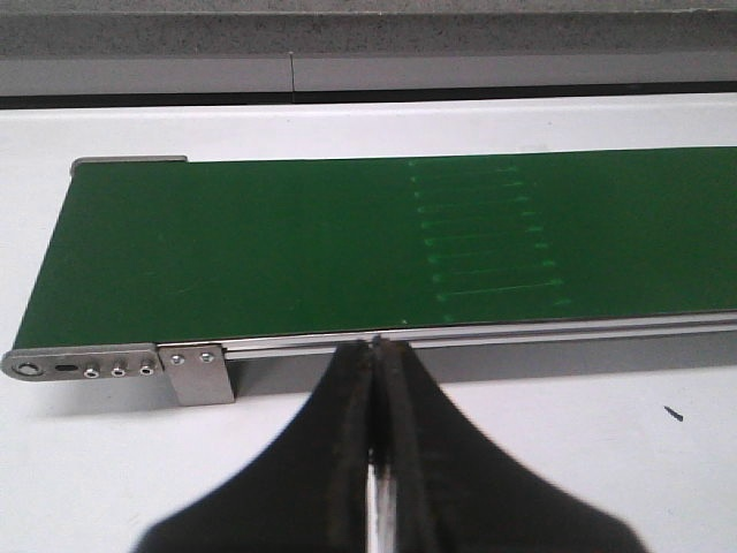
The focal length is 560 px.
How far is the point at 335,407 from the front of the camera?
90mm

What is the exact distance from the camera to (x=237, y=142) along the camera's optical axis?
0.527 meters

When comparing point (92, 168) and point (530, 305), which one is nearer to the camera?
point (530, 305)

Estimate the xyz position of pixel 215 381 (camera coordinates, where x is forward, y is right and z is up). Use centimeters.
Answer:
(34.9, -9.5, -8.1)

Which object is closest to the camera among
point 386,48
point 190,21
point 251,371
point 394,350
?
point 394,350

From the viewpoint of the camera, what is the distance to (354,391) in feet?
0.311

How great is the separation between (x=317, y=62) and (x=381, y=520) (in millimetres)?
509

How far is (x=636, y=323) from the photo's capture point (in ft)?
1.145

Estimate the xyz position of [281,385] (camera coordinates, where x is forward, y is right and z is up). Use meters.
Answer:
(0.384, -0.060, -0.091)

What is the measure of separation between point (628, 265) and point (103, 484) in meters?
0.352

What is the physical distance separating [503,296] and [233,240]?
17.7 cm

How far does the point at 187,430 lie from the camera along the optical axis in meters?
0.359

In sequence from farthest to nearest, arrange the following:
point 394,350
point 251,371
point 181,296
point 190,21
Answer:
point 190,21 → point 251,371 → point 181,296 → point 394,350

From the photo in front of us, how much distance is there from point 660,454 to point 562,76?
1.311ft

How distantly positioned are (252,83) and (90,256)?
0.913ft

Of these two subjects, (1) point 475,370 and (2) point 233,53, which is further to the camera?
(2) point 233,53

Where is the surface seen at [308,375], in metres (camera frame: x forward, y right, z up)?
(0.390, -0.042, -0.086)

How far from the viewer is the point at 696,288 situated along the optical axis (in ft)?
1.201

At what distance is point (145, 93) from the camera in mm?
563

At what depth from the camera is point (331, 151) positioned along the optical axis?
0.530 meters

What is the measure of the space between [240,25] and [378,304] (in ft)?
1.034

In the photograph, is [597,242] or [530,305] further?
[597,242]

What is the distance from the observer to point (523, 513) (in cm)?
6.3
